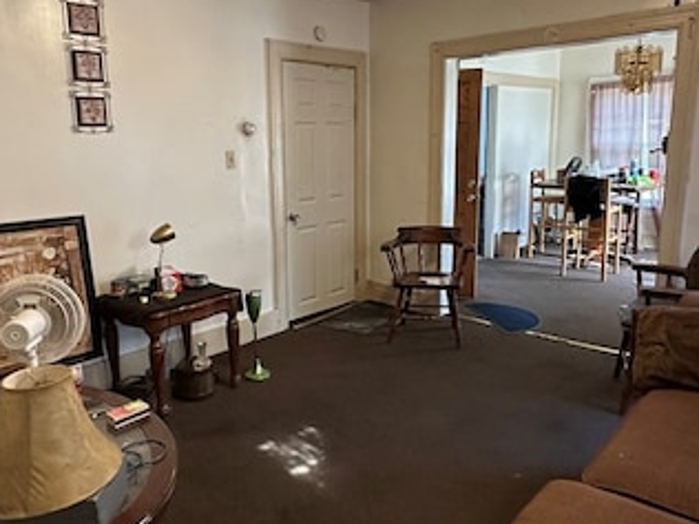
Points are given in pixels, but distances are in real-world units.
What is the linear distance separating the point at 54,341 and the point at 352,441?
1421mm

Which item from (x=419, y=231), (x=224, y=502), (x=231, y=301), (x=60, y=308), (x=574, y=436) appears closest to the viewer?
(x=60, y=308)

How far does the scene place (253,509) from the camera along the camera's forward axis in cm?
231

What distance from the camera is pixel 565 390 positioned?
10.8 ft

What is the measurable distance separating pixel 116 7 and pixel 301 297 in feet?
7.64

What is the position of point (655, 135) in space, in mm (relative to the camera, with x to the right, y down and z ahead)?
(3831, -1588, 7168)

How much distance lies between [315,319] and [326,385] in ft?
3.93

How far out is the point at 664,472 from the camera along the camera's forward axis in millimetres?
1646

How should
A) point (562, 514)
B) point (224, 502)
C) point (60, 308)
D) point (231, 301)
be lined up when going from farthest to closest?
point (231, 301)
point (224, 502)
point (60, 308)
point (562, 514)

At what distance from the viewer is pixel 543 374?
3496 millimetres

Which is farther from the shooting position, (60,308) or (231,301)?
(231,301)

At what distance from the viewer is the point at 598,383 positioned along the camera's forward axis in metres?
3.35

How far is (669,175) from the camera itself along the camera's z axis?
3380mm

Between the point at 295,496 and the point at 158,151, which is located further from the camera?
the point at 158,151

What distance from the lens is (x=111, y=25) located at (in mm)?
3112

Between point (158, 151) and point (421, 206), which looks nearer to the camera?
point (158, 151)

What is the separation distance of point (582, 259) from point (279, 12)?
4.30 metres

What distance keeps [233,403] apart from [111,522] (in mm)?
1775

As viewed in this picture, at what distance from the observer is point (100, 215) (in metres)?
3.22

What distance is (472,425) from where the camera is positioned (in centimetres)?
290

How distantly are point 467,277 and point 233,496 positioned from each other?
302 centimetres

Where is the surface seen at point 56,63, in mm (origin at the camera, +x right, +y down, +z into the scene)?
(-1496, -1022, 2928)

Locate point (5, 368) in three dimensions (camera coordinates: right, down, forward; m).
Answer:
(-1.67, 0.51, 2.85)
